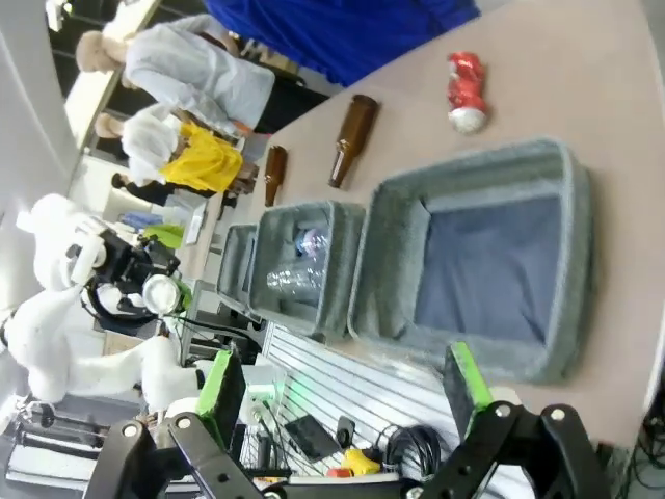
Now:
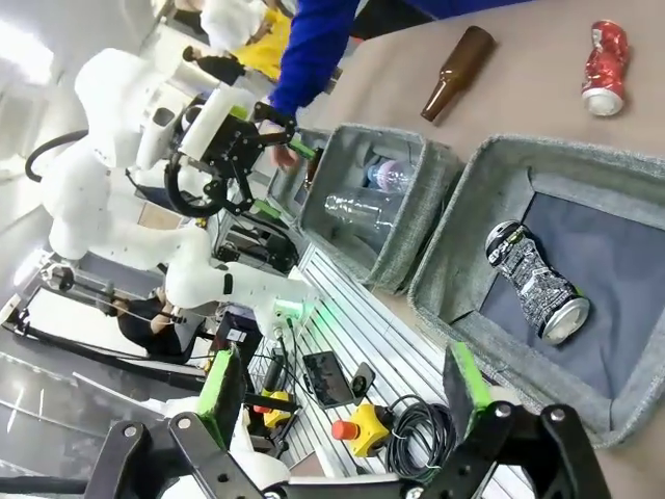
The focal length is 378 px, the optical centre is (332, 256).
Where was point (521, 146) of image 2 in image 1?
[405, 179]
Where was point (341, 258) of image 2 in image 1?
[290, 321]
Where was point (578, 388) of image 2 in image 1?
[512, 346]
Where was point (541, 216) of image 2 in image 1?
[441, 231]
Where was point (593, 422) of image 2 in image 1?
[533, 366]
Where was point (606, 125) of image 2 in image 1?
[475, 138]
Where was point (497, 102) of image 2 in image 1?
[387, 153]
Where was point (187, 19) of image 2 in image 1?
[108, 146]
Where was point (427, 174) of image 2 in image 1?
[341, 228]
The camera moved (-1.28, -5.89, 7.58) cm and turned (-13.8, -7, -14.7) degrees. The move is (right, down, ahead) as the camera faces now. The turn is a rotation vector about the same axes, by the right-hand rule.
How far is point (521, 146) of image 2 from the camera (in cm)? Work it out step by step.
Same point in image 1: (405, 179)
Lens distortion: too large to triangulate
Estimated depth ≈ 35.6 cm
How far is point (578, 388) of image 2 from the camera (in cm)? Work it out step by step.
Same point in image 1: (512, 346)
Lens distortion: too large to triangulate
Estimated depth ≈ 28.2 cm
